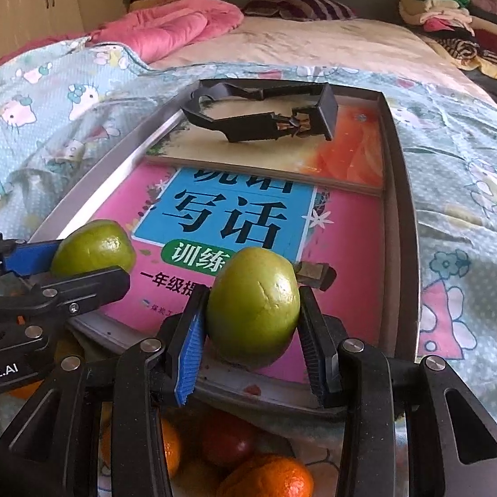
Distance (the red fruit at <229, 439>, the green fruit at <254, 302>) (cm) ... 6.4
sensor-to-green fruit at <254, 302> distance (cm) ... 9.5
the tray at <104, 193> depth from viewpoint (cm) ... 20.9
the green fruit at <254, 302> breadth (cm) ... 3.5
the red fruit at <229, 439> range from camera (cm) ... 8.9
